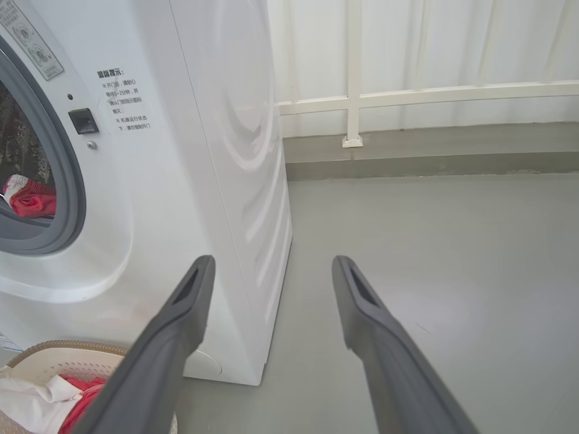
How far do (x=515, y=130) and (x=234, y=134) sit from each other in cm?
120.4

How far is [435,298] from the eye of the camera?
0.646m

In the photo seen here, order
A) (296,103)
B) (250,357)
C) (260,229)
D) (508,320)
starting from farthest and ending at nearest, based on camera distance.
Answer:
(296,103), (508,320), (260,229), (250,357)

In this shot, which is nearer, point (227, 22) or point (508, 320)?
point (227, 22)

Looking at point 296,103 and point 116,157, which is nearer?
point 116,157

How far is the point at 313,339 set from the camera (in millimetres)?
583

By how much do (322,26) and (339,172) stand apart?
49.5cm

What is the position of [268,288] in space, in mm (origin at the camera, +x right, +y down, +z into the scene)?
(-41, 135, 549)

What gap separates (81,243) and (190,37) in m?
0.282

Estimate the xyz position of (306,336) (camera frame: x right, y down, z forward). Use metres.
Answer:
(0.033, 0.244, 0.592)

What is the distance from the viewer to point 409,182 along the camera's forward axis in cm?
107.4

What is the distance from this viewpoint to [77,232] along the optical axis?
1.161ft

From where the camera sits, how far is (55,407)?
0.405 metres

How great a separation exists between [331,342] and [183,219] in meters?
0.422

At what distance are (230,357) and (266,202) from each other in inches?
10.94

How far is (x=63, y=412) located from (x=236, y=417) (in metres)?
0.272

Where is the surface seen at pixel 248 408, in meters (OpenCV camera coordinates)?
(-0.071, 0.331, 0.479)

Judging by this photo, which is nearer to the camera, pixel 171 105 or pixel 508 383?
pixel 171 105

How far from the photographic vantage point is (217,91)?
328 mm

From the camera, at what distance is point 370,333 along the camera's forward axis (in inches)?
3.09

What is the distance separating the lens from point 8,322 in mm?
484

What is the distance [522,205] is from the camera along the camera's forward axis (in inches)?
35.19

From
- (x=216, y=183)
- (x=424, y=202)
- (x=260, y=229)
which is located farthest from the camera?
(x=424, y=202)
